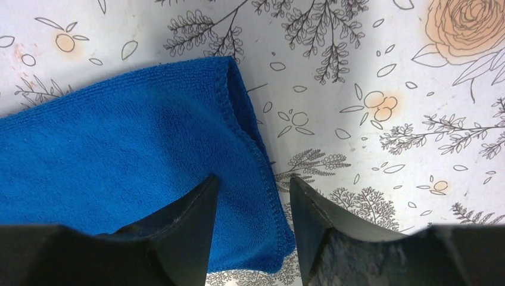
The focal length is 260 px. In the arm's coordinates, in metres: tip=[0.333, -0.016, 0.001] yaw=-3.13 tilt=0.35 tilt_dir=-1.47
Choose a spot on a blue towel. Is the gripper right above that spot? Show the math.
Blue towel: pixel (108, 151)
Going straight down, the gripper lands at: (253, 176)
Gap right in the image: about -0.081 m
Gap up in the image: about 0.016 m
Image right, in the arm's axes = (cos(yaw), sin(yaw)) = (cos(-3.13), sin(-3.13)) = (-1.000, -0.012)
Image up, in the arm's axes = (-sin(yaw), cos(yaw)) = (0.012, -1.000)
Move = gap right * image right + gap up * image up = -0.081 * (-1.000, -0.012) + 0.016 * (0.012, -1.000) = (0.081, -0.015) m
Target = tip + move = (0.333, -0.016) + (0.081, -0.015) = (0.414, -0.031) m
Distance to move = sqrt(0.081^2 + (-0.015)^2) = 0.082 m
Lined up (within 0.02 m)? 0.082 >= 0.02, so no
